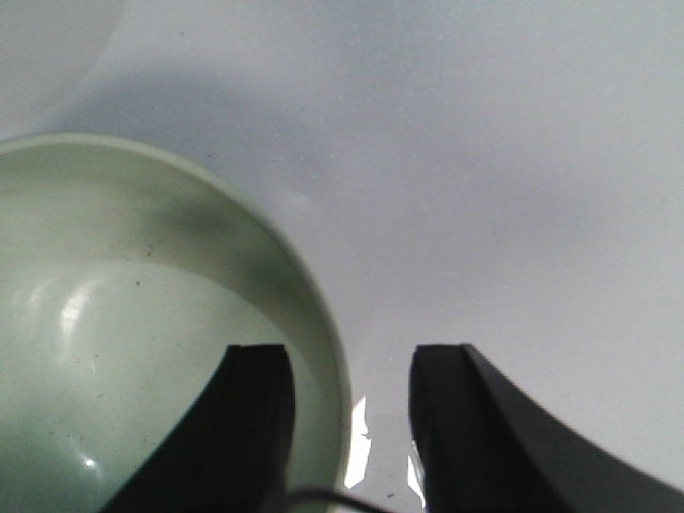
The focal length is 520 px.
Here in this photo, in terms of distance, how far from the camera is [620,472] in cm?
7.1

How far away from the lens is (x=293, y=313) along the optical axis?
0.564 ft

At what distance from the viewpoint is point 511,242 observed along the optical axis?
183mm

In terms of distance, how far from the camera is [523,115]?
181mm

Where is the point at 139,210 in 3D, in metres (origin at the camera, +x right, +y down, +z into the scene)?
(-0.063, -0.011, 0.168)

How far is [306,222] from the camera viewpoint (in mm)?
185

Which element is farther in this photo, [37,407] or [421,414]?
[37,407]

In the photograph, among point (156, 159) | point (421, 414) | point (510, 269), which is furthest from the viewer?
point (510, 269)

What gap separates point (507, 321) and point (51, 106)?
0.179 meters

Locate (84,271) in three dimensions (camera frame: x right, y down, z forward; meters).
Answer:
(-0.083, 0.009, 0.174)

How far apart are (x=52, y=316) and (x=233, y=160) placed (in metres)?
0.078

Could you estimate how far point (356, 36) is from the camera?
0.602 feet

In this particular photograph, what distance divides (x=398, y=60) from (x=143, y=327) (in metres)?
0.126

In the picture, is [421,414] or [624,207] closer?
[421,414]

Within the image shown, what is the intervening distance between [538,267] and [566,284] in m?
0.011

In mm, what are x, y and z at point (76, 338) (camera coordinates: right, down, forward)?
(-87, 31, 176)

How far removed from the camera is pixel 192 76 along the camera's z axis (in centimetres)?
18.8

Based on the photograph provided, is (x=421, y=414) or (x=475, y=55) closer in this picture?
(x=421, y=414)

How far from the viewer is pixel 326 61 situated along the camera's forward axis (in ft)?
0.605

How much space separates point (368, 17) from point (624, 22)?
3.37 inches

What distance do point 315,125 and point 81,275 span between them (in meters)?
0.093

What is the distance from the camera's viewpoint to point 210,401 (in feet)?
0.304

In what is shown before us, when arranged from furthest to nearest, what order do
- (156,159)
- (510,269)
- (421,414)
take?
(510,269) > (156,159) > (421,414)
